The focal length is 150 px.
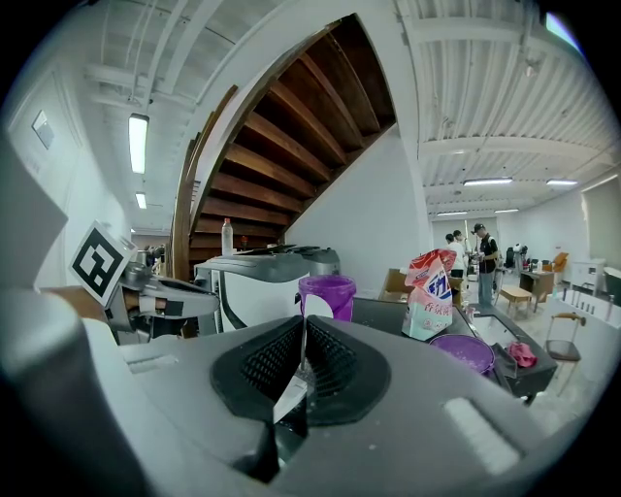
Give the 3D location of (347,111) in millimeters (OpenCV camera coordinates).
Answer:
(362, -1203, 1043)

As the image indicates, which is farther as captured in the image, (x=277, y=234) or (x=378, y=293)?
(x=277, y=234)

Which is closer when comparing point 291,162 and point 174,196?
point 291,162

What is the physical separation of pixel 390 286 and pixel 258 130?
145.8 centimetres

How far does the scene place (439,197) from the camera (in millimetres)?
2869

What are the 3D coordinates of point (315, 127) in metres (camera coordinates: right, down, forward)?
(0.064, -0.947, 1.019)

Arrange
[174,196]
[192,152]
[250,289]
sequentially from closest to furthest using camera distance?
[250,289] → [192,152] → [174,196]

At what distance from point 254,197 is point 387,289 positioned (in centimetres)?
140.4

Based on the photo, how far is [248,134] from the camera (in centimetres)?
84.8

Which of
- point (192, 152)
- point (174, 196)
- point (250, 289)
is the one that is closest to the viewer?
point (250, 289)

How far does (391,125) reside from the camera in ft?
4.038

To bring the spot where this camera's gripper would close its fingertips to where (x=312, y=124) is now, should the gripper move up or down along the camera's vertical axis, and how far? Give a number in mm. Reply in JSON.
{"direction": "up", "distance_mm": 1002}

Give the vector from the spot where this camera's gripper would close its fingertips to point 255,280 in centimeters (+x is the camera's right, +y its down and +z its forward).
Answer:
(-21.3, 10.2, 48.2)

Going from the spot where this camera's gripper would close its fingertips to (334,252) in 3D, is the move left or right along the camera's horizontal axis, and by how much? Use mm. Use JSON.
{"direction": "right", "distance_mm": 260}

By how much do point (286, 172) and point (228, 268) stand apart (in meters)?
1.113

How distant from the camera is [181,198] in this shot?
1.149 metres

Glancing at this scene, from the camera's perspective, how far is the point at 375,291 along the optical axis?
50.52 inches

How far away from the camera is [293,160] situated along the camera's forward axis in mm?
1238

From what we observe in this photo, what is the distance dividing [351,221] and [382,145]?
95.7 centimetres

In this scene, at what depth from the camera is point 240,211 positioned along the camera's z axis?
1433 millimetres

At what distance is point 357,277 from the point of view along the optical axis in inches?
61.72

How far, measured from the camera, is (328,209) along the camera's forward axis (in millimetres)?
1730

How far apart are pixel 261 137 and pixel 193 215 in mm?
902

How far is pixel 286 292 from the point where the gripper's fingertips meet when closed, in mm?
576

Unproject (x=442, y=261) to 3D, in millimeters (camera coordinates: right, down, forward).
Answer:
(407, 55, 349)

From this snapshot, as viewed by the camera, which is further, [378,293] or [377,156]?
[377,156]

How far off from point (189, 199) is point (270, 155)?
917 mm
